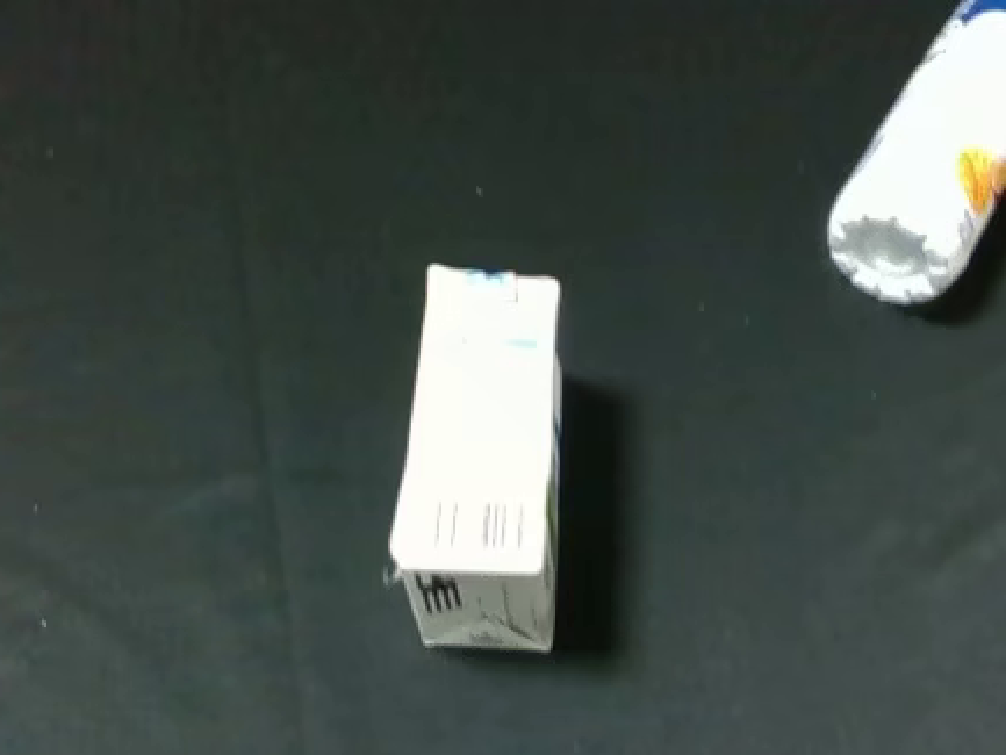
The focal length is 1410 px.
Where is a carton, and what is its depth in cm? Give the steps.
Pixel: (477, 456)
Edges: (470, 647), (481, 271)
Size in the image = sqrt((481 - 470)^2 + (647 - 271)^2) = 376 px
True size: about 11.7 cm
Depth = focal length * true size / size in the image = 1410 * 11.7 / 376 = 43.9 cm
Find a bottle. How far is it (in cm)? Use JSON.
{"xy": [965, 147], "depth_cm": 48.6}
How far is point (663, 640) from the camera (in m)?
0.453
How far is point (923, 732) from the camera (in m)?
0.443
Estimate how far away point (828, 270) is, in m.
0.520
